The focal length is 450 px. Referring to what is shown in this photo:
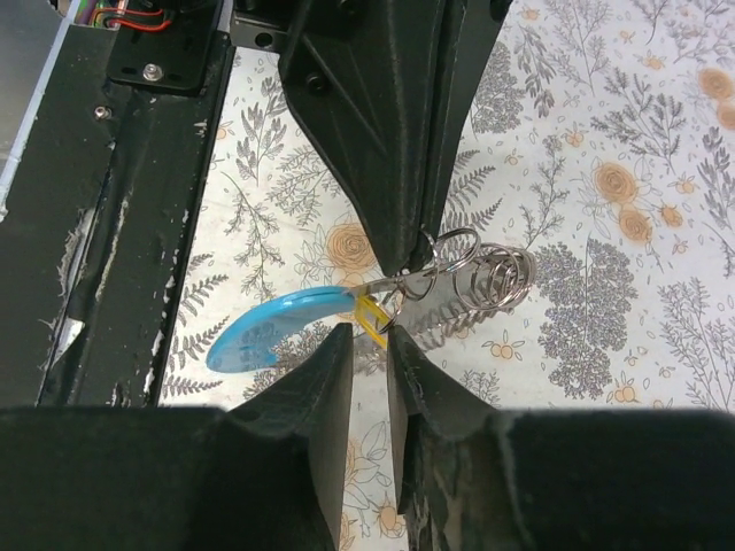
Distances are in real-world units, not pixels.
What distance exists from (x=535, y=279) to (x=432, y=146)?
0.24 metres

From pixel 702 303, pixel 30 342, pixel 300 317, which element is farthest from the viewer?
pixel 702 303

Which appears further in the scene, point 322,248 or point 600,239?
point 600,239

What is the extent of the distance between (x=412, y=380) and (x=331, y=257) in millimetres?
235

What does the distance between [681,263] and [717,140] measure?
143mm

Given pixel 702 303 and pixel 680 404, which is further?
pixel 702 303

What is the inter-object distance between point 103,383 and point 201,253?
0.337ft

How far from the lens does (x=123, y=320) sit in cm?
29.0

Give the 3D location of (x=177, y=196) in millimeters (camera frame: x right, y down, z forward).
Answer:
(-140, -60, 322)

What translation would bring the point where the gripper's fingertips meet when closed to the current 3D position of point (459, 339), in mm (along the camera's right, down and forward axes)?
(63, 23, 169)

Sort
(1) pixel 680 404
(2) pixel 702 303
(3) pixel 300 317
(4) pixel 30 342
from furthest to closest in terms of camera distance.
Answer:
(2) pixel 702 303 → (1) pixel 680 404 → (4) pixel 30 342 → (3) pixel 300 317

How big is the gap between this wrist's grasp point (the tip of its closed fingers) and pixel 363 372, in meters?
0.16

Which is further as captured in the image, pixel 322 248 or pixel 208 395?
pixel 322 248

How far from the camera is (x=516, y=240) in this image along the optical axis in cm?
35.0

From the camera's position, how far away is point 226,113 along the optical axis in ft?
1.15

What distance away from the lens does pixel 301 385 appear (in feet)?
0.30

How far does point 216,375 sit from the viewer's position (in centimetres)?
28.8

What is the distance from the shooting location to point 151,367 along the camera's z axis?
0.931 feet

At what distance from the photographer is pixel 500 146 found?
37.7cm

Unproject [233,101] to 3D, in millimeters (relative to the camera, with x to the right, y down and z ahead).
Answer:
(-110, -142, 355)

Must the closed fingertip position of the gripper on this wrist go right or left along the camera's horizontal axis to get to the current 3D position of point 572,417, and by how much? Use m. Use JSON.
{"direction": "right", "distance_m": 0.016}

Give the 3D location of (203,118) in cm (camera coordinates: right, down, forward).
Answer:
(-13.0, -12.5, 34.6)

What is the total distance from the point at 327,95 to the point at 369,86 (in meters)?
0.03

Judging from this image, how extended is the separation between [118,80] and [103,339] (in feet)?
0.65

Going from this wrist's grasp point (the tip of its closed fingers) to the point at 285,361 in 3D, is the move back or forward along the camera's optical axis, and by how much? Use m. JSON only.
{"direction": "forward", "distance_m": 0.147}

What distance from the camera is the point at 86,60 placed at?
34.4cm

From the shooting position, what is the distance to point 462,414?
0.250ft
